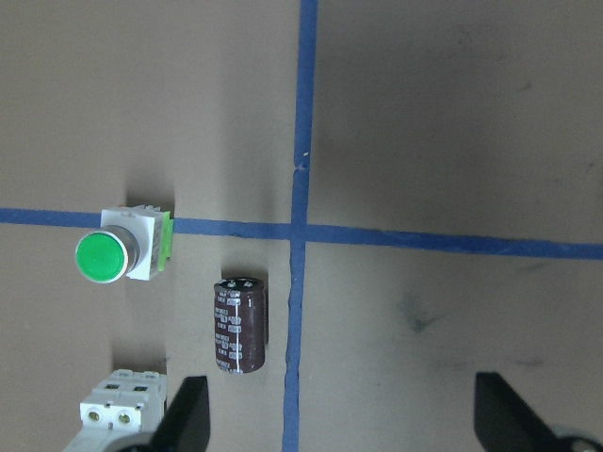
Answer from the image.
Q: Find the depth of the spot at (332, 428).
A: 29.2 centimetres
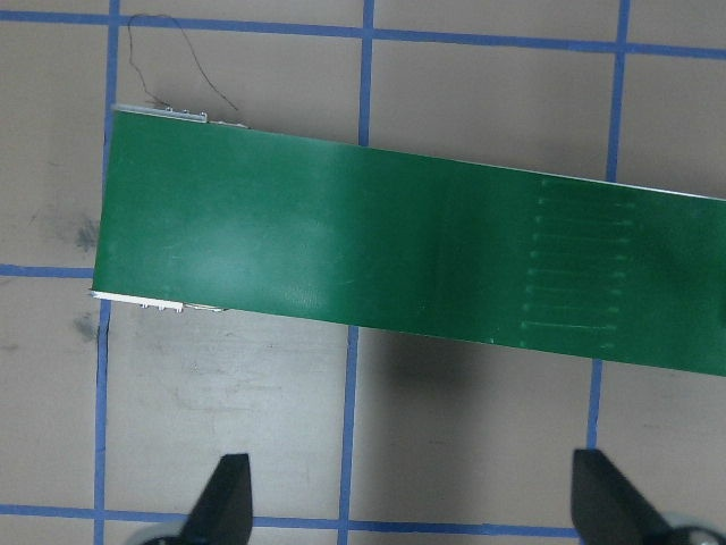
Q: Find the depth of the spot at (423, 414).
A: 51.7 centimetres
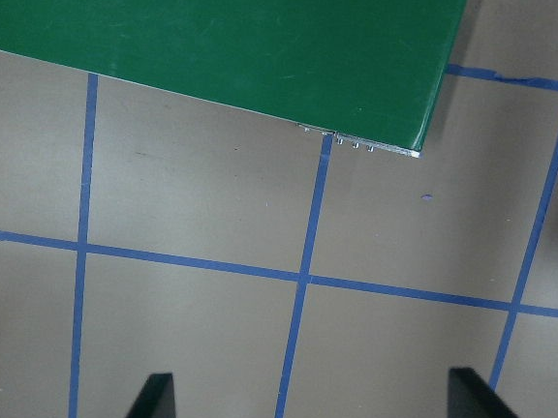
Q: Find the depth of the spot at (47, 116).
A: 45.9 centimetres
